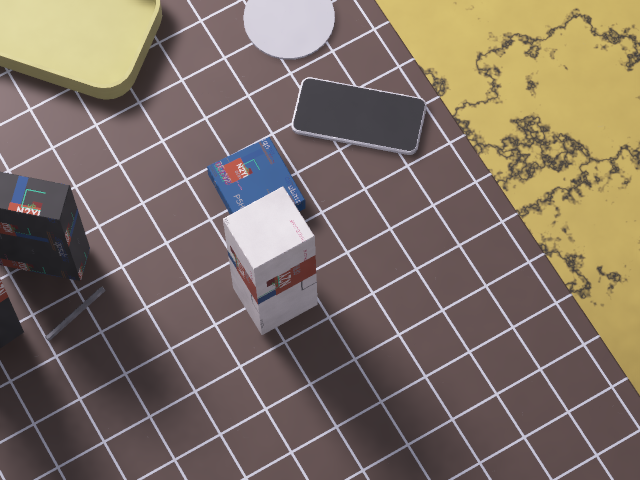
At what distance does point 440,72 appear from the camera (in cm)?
333.8

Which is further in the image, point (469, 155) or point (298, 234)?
point (469, 155)

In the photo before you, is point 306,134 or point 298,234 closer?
point 298,234

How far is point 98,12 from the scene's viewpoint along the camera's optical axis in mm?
2394

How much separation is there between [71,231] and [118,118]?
0.216 meters

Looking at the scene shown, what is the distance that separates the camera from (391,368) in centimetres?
223.3

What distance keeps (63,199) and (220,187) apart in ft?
0.743

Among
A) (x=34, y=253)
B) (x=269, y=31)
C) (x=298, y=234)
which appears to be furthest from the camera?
(x=269, y=31)

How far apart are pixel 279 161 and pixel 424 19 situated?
3.710 feet

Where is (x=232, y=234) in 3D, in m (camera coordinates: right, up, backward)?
(-0.087, 0.005, -2.077)

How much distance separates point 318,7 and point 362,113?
14.6cm

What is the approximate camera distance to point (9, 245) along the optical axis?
2.215 metres

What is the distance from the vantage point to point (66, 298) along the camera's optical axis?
7.441 ft

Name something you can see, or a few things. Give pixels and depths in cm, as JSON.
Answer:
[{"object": "box", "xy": [253, 176], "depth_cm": 229.0}]

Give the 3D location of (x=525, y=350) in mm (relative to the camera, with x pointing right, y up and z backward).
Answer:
(221, -119, -2239)

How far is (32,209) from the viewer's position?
83.29 inches

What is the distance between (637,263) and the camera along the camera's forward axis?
3.212 m

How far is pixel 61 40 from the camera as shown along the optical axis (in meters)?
2.381
